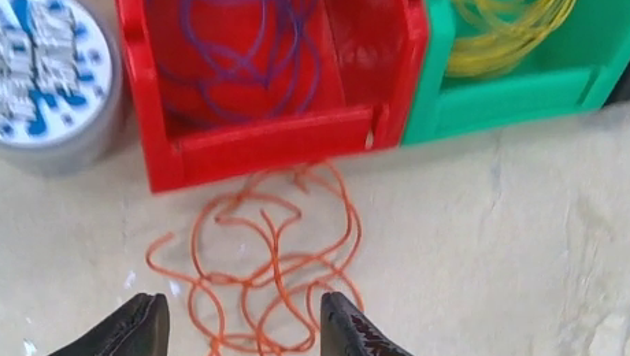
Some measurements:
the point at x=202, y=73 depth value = 29.1 cm
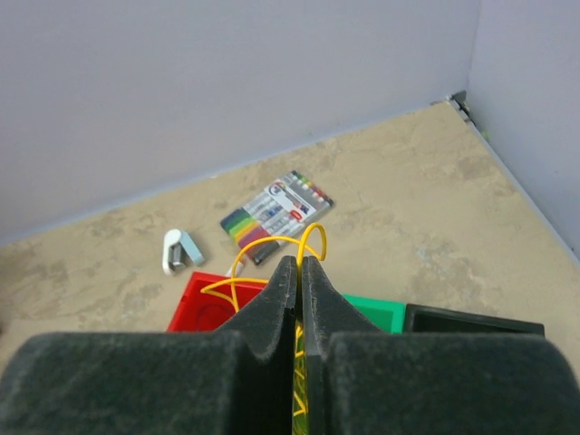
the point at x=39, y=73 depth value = 49.1 cm
